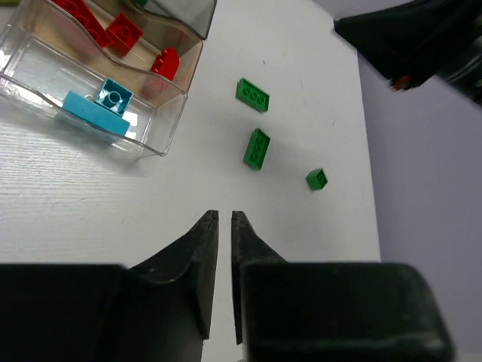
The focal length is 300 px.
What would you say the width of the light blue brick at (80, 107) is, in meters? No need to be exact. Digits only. 0.02
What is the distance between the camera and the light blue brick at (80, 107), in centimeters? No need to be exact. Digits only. 29
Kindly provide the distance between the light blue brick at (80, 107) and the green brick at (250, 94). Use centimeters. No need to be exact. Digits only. 27
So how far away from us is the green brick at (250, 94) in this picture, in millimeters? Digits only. 486
